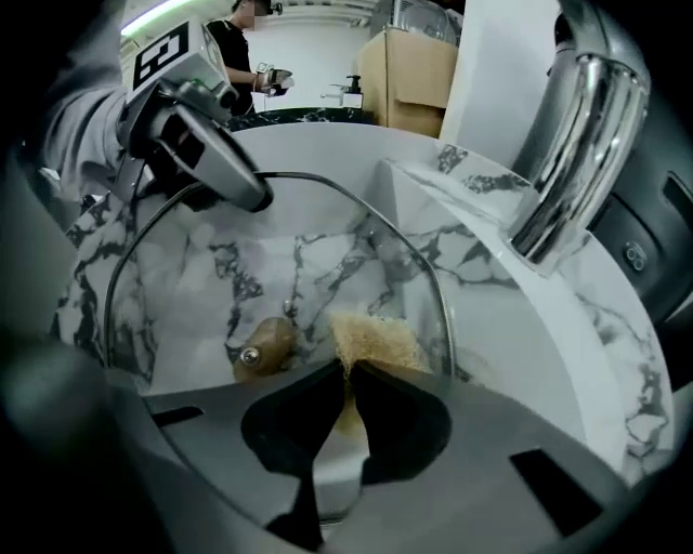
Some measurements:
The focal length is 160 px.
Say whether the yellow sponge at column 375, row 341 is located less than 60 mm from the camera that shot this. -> No.
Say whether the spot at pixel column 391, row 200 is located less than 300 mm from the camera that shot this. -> Yes.
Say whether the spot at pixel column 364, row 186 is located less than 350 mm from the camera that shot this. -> Yes.
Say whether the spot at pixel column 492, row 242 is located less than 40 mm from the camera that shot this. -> No.
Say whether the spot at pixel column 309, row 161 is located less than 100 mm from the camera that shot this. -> No.
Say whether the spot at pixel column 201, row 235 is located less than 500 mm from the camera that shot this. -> Yes.
